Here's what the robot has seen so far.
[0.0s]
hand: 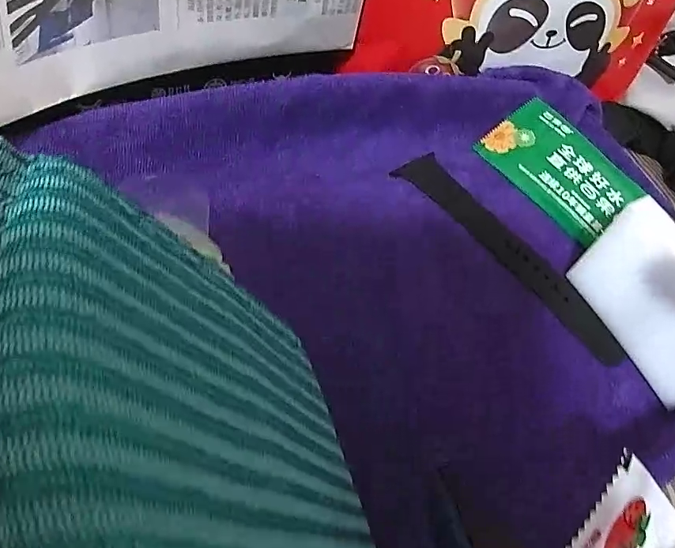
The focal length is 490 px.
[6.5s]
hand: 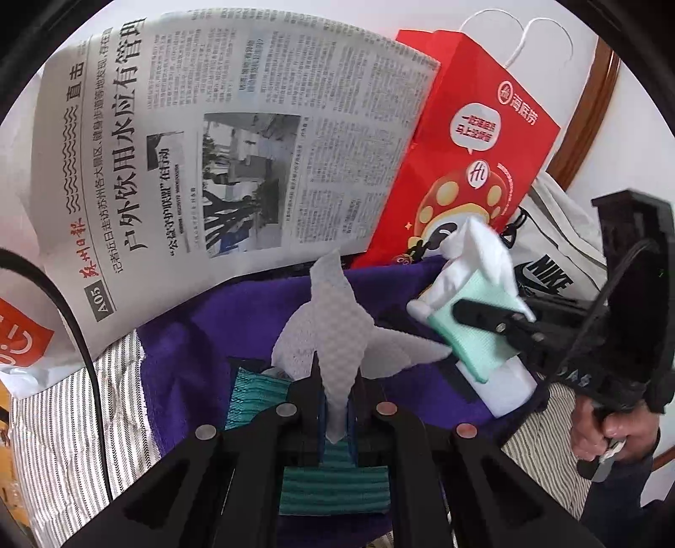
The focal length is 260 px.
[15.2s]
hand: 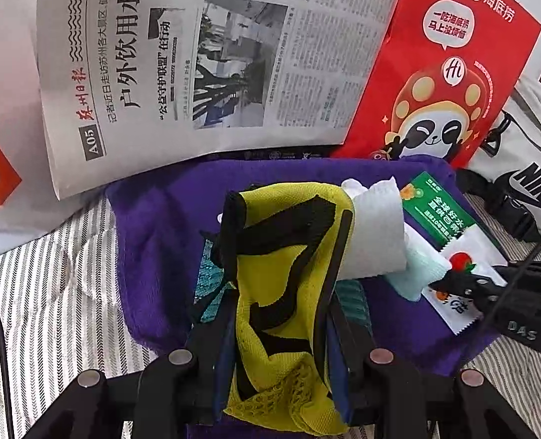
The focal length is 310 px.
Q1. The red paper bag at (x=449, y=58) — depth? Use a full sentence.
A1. Seen from the camera, the red paper bag at (x=449, y=58) lies at a depth of 24 cm.

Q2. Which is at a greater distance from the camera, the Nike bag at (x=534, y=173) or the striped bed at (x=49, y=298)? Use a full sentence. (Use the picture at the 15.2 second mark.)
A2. Between the Nike bag at (x=534, y=173) and the striped bed at (x=49, y=298), the more distant from the lens is the Nike bag.

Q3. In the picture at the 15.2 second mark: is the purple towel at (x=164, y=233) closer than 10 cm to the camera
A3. No

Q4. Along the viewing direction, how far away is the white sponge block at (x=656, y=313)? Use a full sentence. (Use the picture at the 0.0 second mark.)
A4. Relative to the camera, the white sponge block at (x=656, y=313) sits at a depth of 17 cm.

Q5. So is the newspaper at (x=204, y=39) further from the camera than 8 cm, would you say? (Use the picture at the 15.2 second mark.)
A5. Yes

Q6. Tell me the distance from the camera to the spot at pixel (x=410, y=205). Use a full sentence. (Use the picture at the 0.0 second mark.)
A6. From the look of it, the spot at pixel (x=410, y=205) is 22 cm from the camera.

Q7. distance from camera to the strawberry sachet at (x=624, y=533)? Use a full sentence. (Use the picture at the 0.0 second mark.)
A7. In camera coordinates, the strawberry sachet at (x=624, y=533) has a depth of 11 cm.

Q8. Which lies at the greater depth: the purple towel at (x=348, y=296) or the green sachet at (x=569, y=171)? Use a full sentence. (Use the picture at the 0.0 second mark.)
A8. Given the purple towel at (x=348, y=296) and the green sachet at (x=569, y=171), the farther one from the lens is the green sachet.

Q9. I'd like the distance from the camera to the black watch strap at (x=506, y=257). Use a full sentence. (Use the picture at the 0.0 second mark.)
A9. The black watch strap at (x=506, y=257) appears at a camera distance of 21 cm.

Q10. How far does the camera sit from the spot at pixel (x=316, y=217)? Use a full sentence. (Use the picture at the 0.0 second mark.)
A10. The image puts the spot at pixel (x=316, y=217) at a depth of 20 cm.

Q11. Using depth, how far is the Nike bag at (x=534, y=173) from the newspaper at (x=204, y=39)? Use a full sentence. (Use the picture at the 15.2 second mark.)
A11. The estimated distance from the newspaper at (x=204, y=39) to the Nike bag at (x=534, y=173) is 45 cm.

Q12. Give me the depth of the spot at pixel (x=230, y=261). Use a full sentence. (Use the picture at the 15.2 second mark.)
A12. From where the picture was taken, the spot at pixel (x=230, y=261) is about 11 cm away.

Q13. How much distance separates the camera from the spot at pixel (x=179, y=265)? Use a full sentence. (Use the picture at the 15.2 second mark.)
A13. The scene depth at the spot at pixel (x=179, y=265) is 20 cm.

